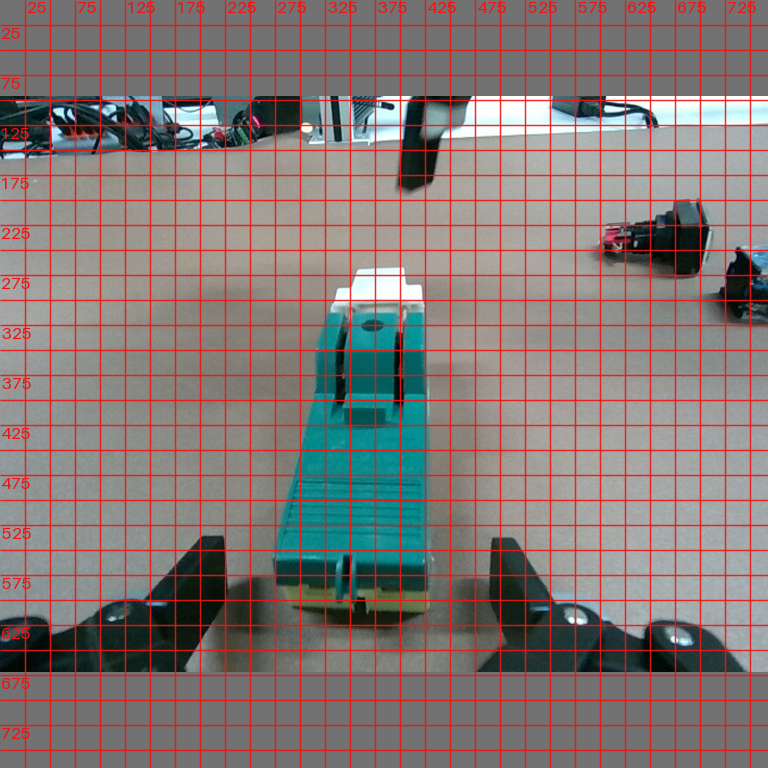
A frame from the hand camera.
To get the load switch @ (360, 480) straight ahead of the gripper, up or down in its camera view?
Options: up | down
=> up
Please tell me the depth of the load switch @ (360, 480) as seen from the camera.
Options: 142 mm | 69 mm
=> 142 mm
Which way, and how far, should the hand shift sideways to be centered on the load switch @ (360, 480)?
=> 2 mm to the right
